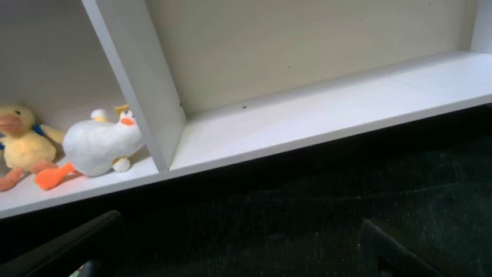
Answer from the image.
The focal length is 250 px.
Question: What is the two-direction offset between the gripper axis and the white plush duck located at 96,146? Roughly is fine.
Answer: The alignment correction needed for the white plush duck located at 96,146 in the gripper's frame is 19 centimetres to the left and 8 centimetres down.

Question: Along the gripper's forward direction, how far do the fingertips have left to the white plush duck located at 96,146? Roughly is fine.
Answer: Ignoring sideways offset, the white plush duck located at 96,146 is ahead of the fingertips along the approach axis by 20 centimetres.

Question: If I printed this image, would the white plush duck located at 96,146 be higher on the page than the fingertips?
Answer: Yes.

